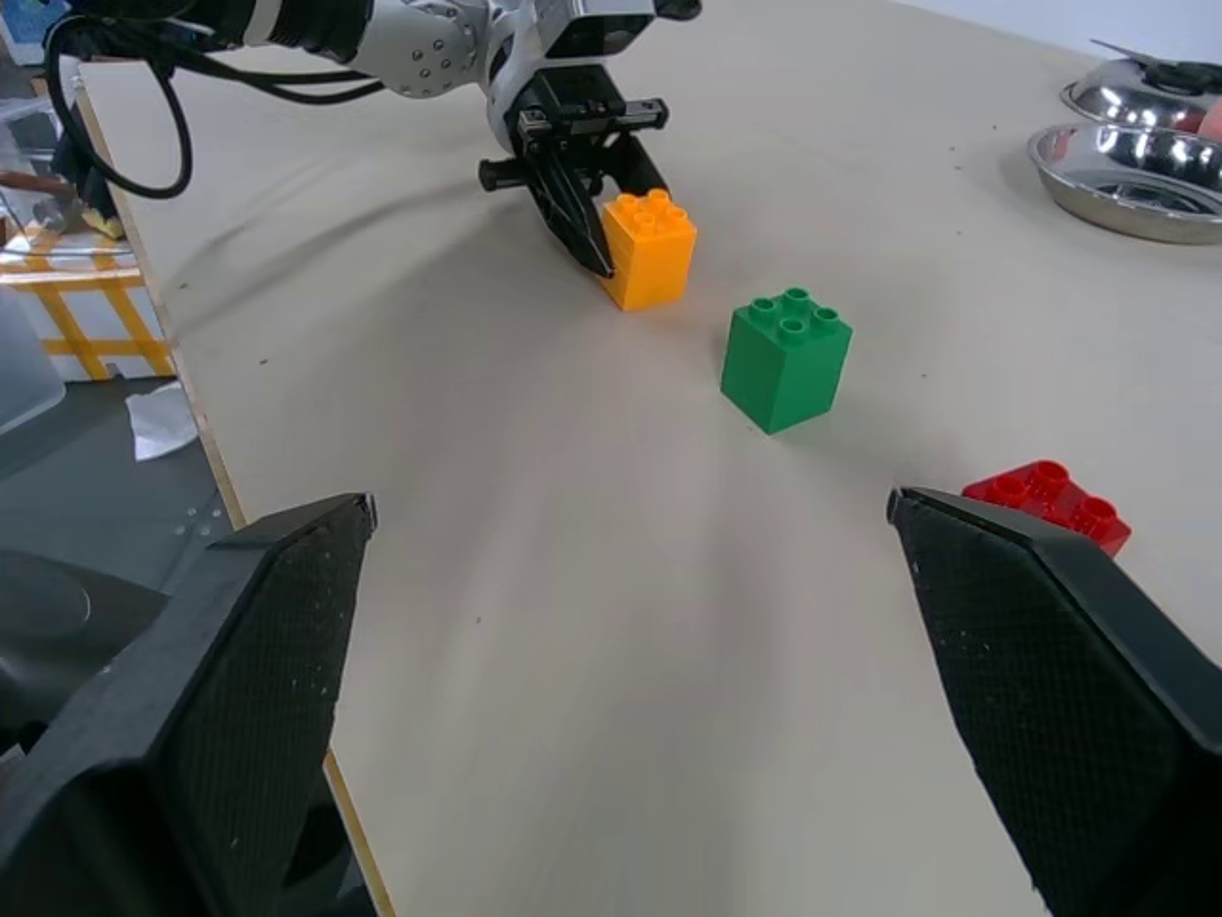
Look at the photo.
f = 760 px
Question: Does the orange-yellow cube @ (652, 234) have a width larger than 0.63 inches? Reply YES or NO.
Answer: YES

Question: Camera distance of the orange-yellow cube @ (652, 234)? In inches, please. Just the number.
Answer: 12.6

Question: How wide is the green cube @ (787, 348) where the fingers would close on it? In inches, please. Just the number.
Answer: 1.6

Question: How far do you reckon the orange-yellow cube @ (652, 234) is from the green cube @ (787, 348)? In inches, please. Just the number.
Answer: 3.7

